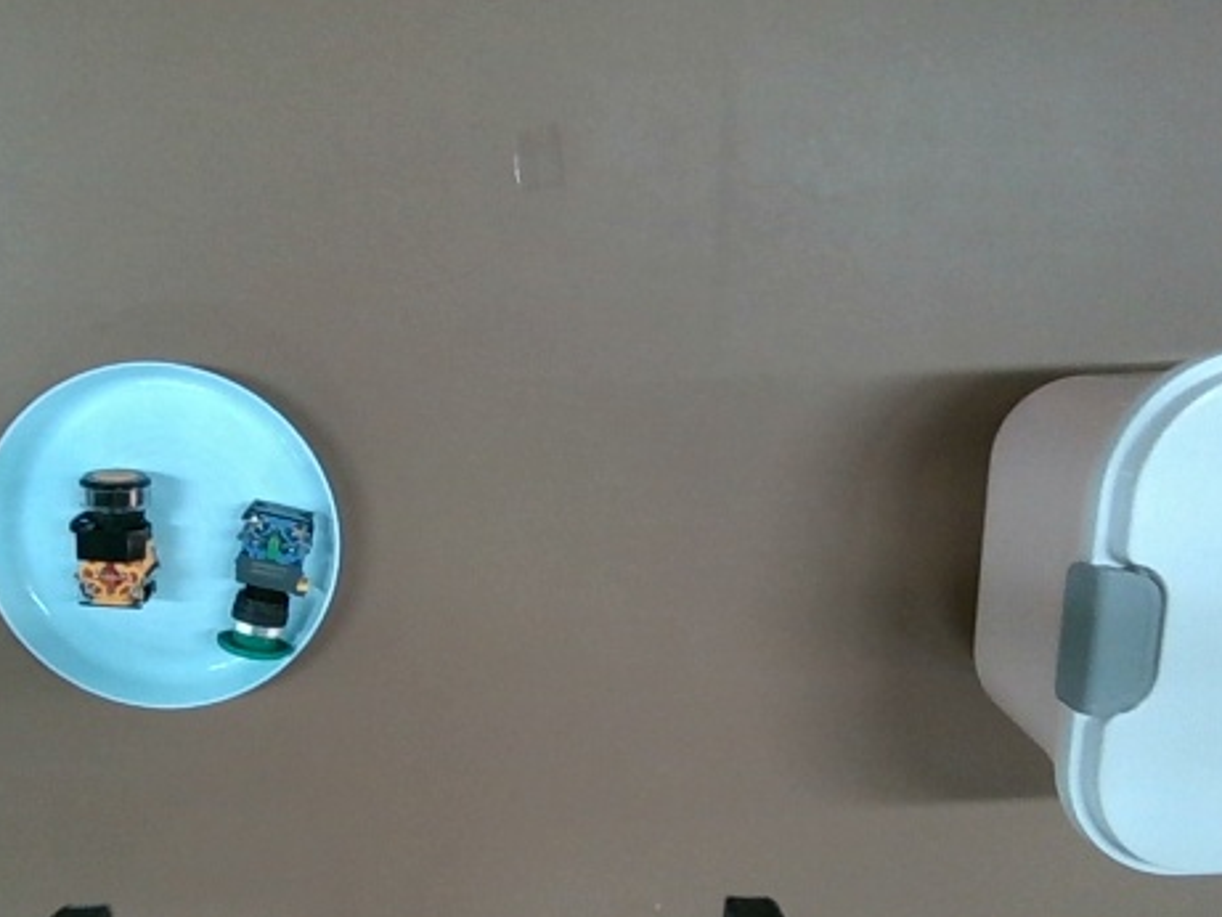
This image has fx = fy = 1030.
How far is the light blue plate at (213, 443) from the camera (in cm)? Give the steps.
True span ≈ 18.2 cm
Edge pixels: (159, 364), (159, 706)
Span in the image = 706 - 364 = 342 px
Depth = focal length × true span / span in the image = 1030 × 18.2 / 342 = 54.8 cm
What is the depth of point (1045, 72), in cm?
51.7
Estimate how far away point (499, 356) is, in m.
0.54
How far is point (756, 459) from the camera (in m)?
0.56
